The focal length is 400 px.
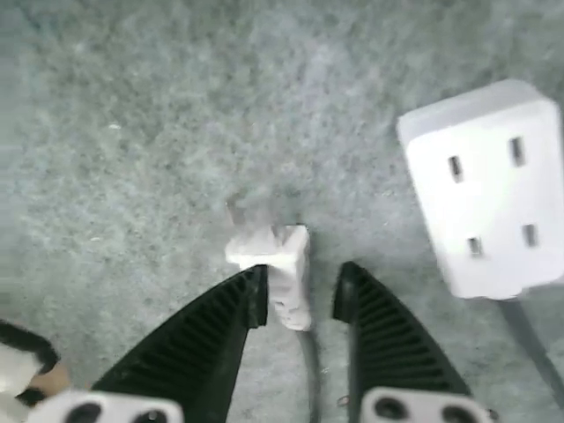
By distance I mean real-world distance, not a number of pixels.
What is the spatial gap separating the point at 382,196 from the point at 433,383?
48 mm

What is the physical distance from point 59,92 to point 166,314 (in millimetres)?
83

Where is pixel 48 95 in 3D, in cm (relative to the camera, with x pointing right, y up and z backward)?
(-6.6, 3.2, -10.8)

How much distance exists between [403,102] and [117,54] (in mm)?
71

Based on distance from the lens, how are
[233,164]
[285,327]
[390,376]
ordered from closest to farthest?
[390,376]
[233,164]
[285,327]

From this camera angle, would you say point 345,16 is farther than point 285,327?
No

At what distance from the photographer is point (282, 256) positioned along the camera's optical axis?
11.7 centimetres

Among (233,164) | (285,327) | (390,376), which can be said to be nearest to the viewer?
(390,376)

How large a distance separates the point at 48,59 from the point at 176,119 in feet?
0.117

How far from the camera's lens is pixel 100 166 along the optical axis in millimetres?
118

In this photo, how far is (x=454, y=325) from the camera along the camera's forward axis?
0.130 metres

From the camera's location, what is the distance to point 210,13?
0.090 metres

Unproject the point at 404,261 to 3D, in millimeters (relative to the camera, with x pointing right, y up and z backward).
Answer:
(35, -15, -120)

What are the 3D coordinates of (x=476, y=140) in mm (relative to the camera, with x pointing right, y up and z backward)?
(39, 15, -83)

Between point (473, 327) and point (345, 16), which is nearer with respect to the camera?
point (345, 16)

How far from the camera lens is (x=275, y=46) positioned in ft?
0.303

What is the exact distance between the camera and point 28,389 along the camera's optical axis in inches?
6.76

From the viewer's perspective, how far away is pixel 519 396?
0.470 feet

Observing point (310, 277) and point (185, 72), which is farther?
point (310, 277)

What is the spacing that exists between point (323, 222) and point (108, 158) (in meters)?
0.066

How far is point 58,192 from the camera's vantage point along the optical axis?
0.413ft

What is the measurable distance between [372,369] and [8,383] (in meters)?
0.151

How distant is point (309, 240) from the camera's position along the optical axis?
121mm
